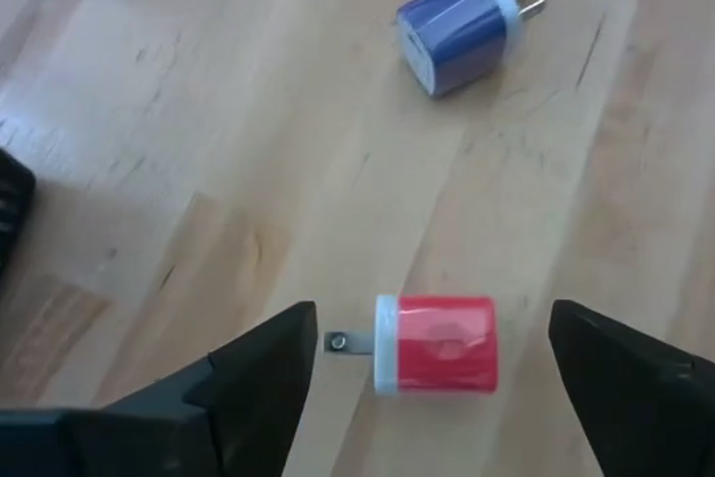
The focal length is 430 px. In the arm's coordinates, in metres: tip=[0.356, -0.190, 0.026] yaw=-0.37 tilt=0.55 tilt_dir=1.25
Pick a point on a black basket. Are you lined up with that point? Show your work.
Black basket: at (0, 176)
Spot straight below the gripper: (433, 318)
Offset right in the image ≈ -0.150 m
Offset up in the image ≈ 0.048 m
Image right, in the arm's axes = (cos(yaw), sin(yaw)) = (cos(-0.37), sin(-0.37)) = (0.932, -0.362)
Image up, in the arm's axes = (-sin(yaw), cos(yaw)) = (0.362, 0.932)
Move = offset right · image right + offset up · image up = -0.150 · (0.932, -0.362) + 0.048 · (0.362, 0.932) = (-0.122, 0.099) m
Goal = tip + move = (0.356, -0.190) + (-0.122, 0.099) = (0.234, -0.091) m
Length of the move = √((-0.122)² + 0.099²) = 0.157 m
Lined up (within 0.02 m)? 0.157 ≥ 0.02, so no
